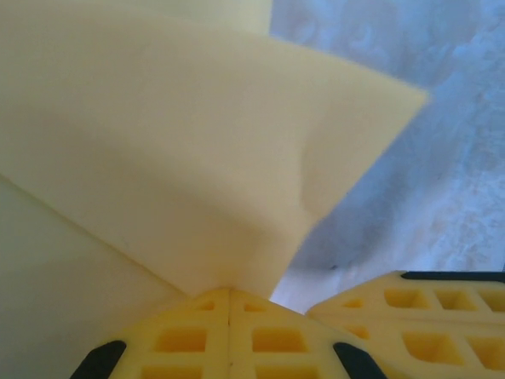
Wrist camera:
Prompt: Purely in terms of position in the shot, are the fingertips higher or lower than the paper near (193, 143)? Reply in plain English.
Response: In the shot, the fingertips appear lower than the paper near (193, 143).

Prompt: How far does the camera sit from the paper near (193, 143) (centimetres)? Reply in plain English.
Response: In camera coordinates, the paper near (193, 143) has a depth of 7.9 centimeters.

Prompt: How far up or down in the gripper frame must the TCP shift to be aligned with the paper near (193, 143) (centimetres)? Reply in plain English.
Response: From the hand camera's perspective, the paper near (193, 143) is offset from the gripper centerline by 4.6 centimeters up.

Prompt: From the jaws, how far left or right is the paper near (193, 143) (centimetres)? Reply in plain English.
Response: Seen from the wrist camera, the paper near (193, 143) is offset from the fingertips by 0.9 centimeters left.

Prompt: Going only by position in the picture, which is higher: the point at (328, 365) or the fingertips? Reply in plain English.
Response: In the picture, the fingertips appear higher than the point at (328, 365).

